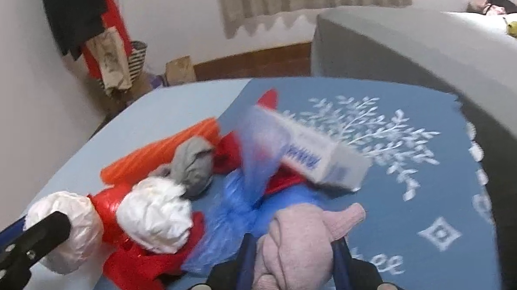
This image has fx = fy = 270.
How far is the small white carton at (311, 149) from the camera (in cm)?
18.8
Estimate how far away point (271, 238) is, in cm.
11.2
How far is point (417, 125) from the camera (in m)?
0.284
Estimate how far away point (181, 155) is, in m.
0.209
